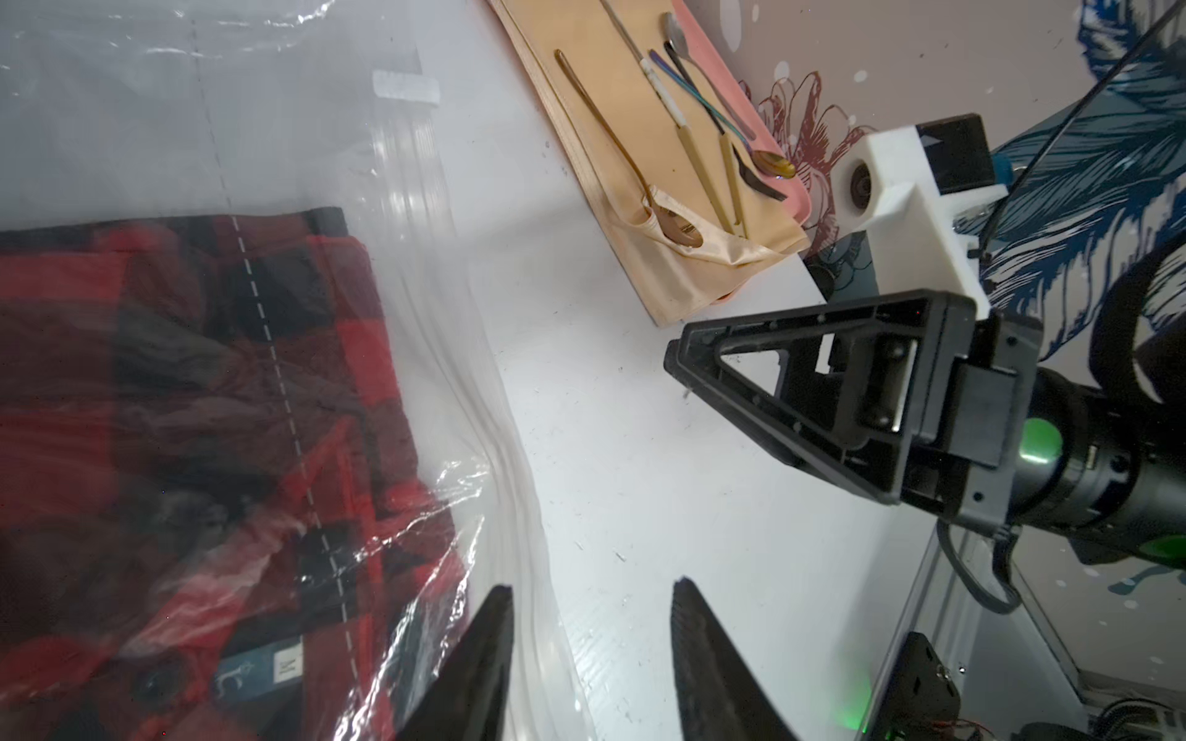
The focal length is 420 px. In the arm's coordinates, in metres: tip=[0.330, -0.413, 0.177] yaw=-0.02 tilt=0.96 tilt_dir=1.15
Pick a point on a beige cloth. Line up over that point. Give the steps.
Beige cloth: at (677, 279)
Spot straight below the gripper: (445, 567)
Error right in the picture ≈ 0.164 m
Error up in the picture ≈ 0.209 m
Picture right, in the arm's axes = (cos(yaw), sin(yaw)) = (cos(-0.02), sin(-0.02)) = (1.000, -0.020)
Picture up, in the arm's axes = (-sin(yaw), cos(yaw)) = (0.020, 1.000)
Move = error right × picture right + error up × picture up = 0.164 × (1.000, -0.020) + 0.209 × (0.020, 1.000) = (0.168, 0.206) m
Target = tip + move = (0.330, -0.413) + (0.168, 0.206) = (0.498, -0.207) m
Distance to move = √(0.168² + 0.206²) = 0.266 m
Already lined up (within 0.02 m)? 0.266 ≥ 0.02, so no
